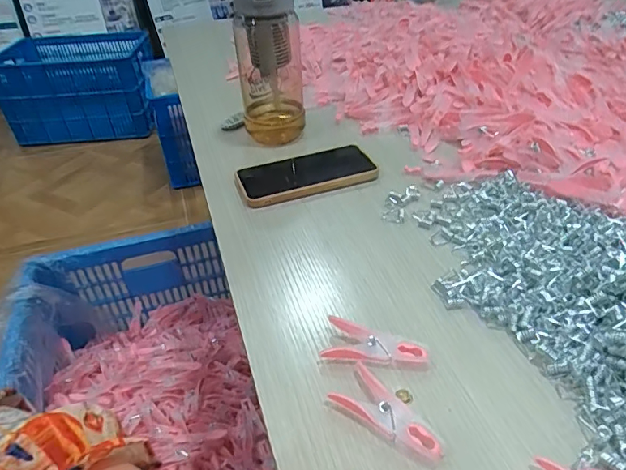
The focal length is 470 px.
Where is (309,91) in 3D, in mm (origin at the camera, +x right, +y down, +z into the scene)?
(-6, -228, 740)

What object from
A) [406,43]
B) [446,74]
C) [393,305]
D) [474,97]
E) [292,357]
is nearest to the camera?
[292,357]

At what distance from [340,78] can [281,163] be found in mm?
267

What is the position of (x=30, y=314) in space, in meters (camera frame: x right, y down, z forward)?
(-0.539, 0.151, 0.893)

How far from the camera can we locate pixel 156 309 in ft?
3.702

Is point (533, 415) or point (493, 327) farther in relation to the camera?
point (493, 327)

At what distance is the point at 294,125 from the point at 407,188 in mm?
191

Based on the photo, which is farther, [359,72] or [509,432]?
[359,72]

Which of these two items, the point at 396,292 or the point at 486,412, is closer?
the point at 486,412

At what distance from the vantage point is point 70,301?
0.975 m

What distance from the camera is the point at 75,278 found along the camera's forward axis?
1015mm

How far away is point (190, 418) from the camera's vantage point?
734mm

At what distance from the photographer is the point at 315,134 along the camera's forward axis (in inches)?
25.16

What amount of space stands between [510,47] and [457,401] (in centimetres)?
58.8

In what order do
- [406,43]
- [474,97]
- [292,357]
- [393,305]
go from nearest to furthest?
[292,357] → [393,305] → [474,97] → [406,43]

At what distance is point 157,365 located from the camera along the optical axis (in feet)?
2.660

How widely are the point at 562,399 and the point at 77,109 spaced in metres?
2.309

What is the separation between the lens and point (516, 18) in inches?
38.83

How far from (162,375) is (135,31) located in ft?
6.674

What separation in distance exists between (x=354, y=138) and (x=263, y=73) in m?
0.145

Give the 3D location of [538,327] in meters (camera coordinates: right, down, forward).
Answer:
(0.169, 0.069, 0.350)

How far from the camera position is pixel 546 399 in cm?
31.7

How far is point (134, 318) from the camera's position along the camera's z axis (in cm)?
112.0
